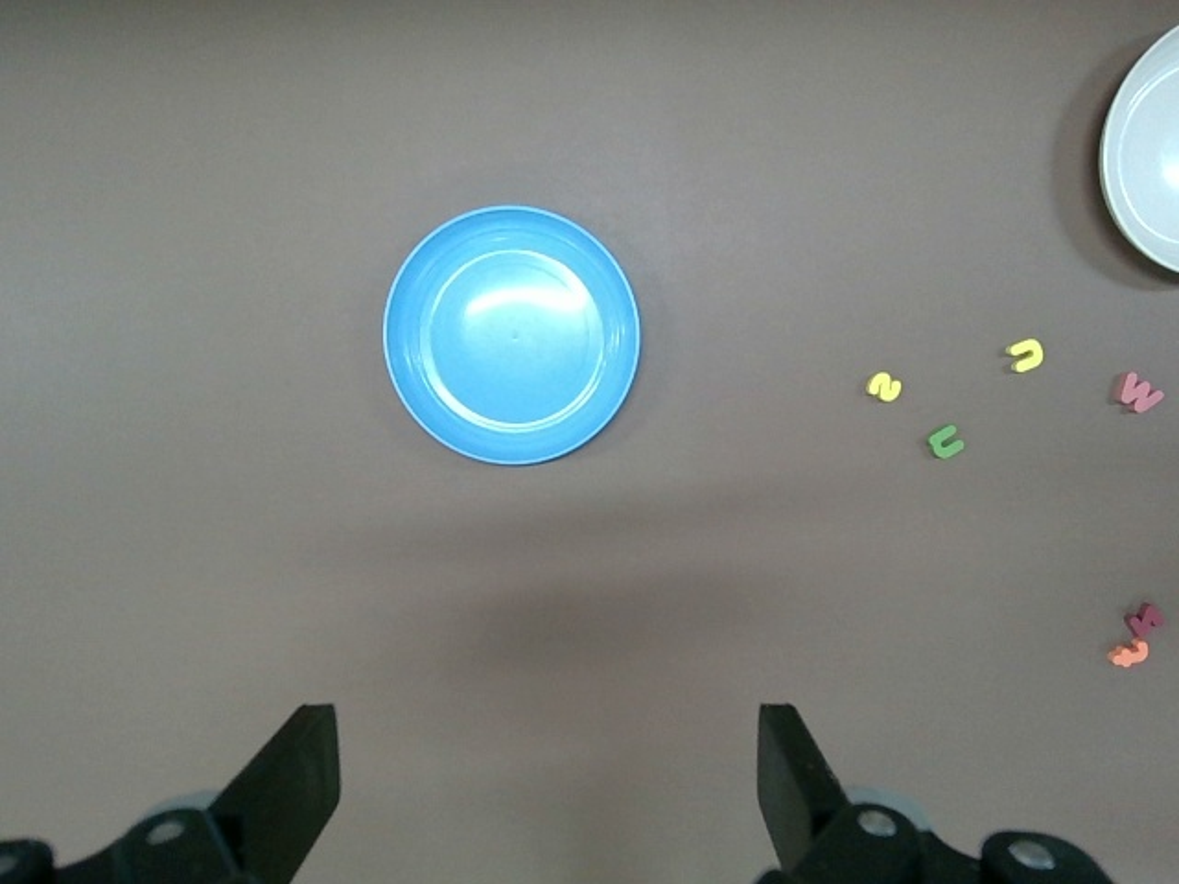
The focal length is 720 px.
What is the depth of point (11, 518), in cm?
58.8
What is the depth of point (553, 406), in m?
0.574
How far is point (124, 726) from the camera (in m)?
0.613
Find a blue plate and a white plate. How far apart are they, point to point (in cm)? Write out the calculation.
Blue plate: at (509, 314), depth ≈ 56.5 cm
White plate: at (1139, 139), depth ≈ 55.1 cm
Difference across the image ≈ 50.9 cm
Depth difference = 56.5 − 55.1 = 1.4 cm
Straight-line distance = √(difference across the image² + depth difference²) = √(50.9² + 1.4²) = 50.9 cm
